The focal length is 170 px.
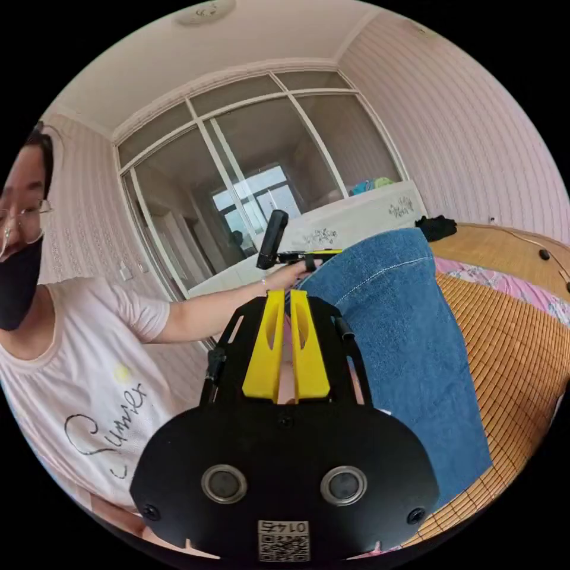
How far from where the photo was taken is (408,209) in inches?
56.60

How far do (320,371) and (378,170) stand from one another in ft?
7.798

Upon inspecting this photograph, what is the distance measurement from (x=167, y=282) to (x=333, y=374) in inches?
75.46

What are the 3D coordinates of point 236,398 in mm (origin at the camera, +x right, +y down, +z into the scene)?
(-19, 41, 55)

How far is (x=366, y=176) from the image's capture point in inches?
61.89

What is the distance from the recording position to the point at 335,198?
1516mm

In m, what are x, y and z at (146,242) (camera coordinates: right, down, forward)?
(-1.466, -0.503, 1.342)

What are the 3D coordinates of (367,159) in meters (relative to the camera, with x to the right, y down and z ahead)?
(0.982, -1.578, 1.497)

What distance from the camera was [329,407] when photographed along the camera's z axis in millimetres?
48

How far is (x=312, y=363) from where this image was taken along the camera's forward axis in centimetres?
6.9

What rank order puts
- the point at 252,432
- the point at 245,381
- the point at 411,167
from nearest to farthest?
the point at 252,432 → the point at 245,381 → the point at 411,167

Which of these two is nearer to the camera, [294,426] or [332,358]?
[294,426]

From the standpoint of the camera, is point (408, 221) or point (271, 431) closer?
point (271, 431)

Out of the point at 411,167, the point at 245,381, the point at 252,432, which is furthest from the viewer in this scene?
the point at 411,167

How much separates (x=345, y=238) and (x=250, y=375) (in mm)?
1588

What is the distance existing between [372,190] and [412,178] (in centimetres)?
71.8

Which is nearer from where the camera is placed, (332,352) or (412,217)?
(332,352)

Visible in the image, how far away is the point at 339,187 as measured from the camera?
142.3 cm

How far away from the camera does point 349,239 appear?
145.6 centimetres

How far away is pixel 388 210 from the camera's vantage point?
4.679ft

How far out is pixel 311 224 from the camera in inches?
55.51

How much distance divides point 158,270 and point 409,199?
2851 mm
